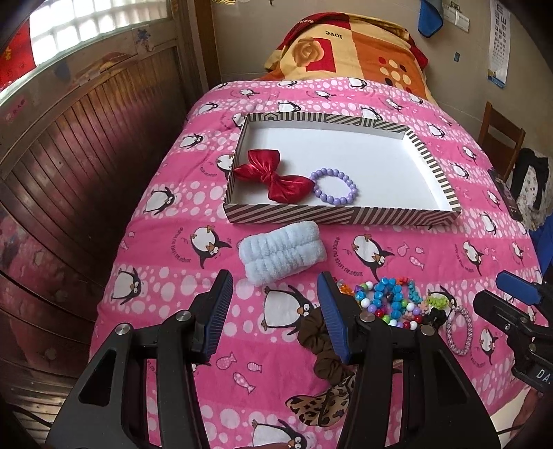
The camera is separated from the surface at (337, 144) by 345 mm.
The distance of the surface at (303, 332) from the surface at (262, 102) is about 466 mm.
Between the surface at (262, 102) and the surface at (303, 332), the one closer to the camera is the surface at (303, 332).
